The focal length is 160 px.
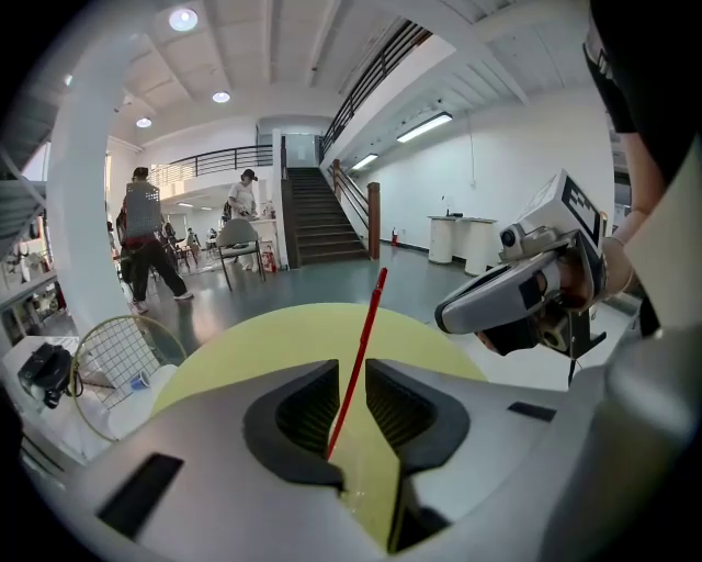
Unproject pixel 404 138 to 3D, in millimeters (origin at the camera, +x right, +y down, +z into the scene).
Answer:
(951, -2569, 2402)

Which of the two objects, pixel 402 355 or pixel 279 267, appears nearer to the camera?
pixel 402 355

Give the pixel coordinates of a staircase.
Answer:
(319, 225)

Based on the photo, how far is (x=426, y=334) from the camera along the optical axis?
1.186 feet

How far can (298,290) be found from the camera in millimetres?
1751

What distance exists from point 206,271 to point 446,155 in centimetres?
489.0

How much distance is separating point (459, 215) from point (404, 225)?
162.3 cm

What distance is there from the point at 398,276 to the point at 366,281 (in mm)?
464

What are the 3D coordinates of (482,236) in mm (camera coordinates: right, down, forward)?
(1852, -625, 1971)

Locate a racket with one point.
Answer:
(115, 355)

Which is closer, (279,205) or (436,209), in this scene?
(279,205)

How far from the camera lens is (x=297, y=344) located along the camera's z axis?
0.353 m

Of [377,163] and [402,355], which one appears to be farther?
[377,163]

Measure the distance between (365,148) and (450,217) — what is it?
2.973m

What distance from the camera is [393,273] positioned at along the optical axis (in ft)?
7.134

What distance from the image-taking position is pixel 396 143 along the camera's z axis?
3149 mm

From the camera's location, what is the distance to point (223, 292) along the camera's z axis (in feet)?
5.798

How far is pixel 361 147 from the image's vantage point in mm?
3376

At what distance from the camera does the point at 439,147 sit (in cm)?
235.3
